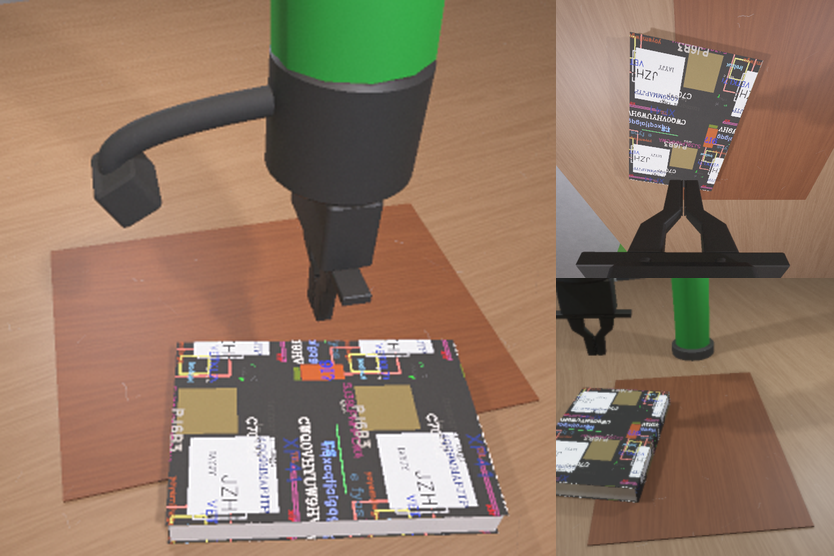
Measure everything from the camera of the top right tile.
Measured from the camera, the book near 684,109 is 21 centimetres away.
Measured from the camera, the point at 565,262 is 191 centimetres away.
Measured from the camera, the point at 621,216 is 37 centimetres away.
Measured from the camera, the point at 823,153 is 29 centimetres away.
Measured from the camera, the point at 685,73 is 19 centimetres away.
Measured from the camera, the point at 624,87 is 22 centimetres away.
